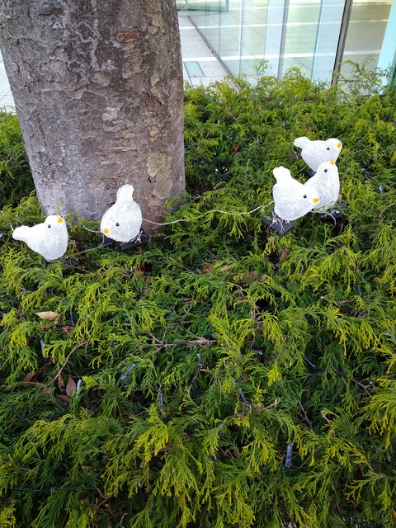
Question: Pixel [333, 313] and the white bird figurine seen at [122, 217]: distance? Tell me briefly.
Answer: Looks like 0.526 meters.

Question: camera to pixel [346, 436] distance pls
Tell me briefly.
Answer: The camera is 1.062 meters from pixel [346, 436].

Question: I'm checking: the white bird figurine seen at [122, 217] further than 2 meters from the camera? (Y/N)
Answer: N

